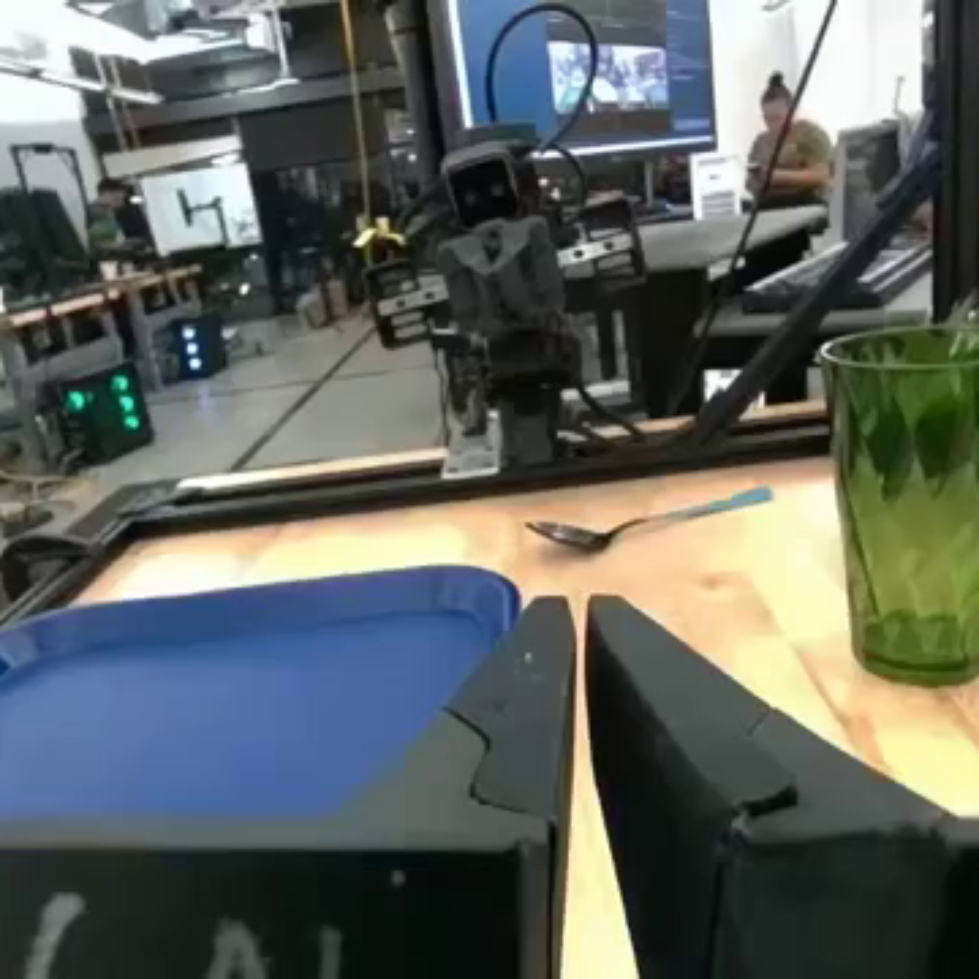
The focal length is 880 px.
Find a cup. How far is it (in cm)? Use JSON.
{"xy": [931, 384], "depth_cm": 35.7}
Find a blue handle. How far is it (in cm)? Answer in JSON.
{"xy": [749, 499], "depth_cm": 68.6}
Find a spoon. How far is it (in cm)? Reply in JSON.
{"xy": [591, 542], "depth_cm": 62.7}
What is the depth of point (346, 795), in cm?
40.0
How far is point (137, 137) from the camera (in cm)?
570.1
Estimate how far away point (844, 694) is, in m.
0.420
